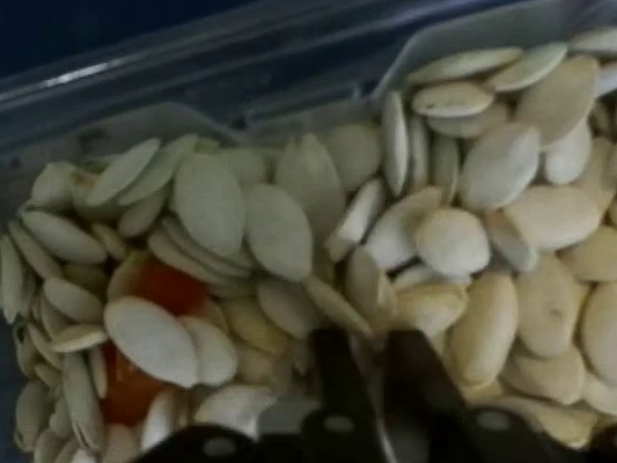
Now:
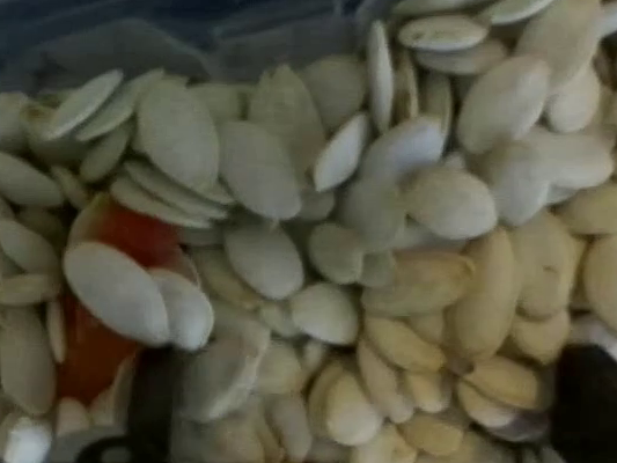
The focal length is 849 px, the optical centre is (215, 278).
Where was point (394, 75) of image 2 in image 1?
[407, 139]
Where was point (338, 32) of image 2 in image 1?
[357, 109]
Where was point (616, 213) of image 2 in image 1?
[616, 261]
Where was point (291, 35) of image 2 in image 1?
[313, 111]
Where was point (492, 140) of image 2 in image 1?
[500, 196]
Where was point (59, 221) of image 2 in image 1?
[102, 273]
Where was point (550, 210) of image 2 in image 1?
[555, 255]
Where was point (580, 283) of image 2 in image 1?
[579, 325]
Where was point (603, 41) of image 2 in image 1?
[601, 98]
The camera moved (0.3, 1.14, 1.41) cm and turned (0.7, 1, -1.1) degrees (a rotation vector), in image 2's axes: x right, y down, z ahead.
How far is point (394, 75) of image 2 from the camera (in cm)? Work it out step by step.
Match in image 1: (407, 139)
Lens distortion: small
With the camera's turn undone = (407, 139) rotated by (-0.7, -1, 1.1) degrees = (394, 154)
Shift in y = 154 - 75 = 79 px
Pixels from centre = 154 - 278 = -124 px
Depth = (focal length * move down - pixels from centre * move ahead) / shift = (849 * 1.14 - (-124) * 1.41) / 79 = (967.86 - (-174.84)) / 79 = 1142.7 / 79 = 14.5 cm
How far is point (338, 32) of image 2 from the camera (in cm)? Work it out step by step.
Match in image 1: (357, 109)
Lens distortion: small
With the camera's turn undone = (357, 109) rotated by (-0.7, -1, 1.1) degrees = (345, 123)
Shift in y = 123 - 32 = 91 px
Pixels from centre = 123 - 278 = -155 px
Depth = (focal length * move down - pixels from centre * move ahead) / shift = (849 * 1.14 - (-155) * 1.41) / 91 = (967.86 - (-218.55)) / 91 = 1186.41 / 91 = 13.0 cm
